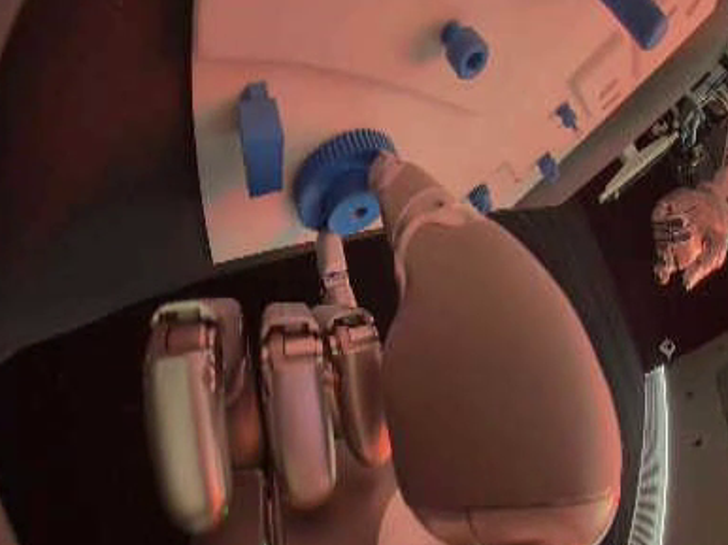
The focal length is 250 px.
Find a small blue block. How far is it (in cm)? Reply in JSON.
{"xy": [259, 119], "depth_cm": 6.3}
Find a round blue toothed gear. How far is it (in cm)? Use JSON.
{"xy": [332, 193], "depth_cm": 11.8}
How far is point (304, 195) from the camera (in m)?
0.11
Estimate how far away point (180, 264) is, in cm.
12.1
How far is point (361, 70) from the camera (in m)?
0.07
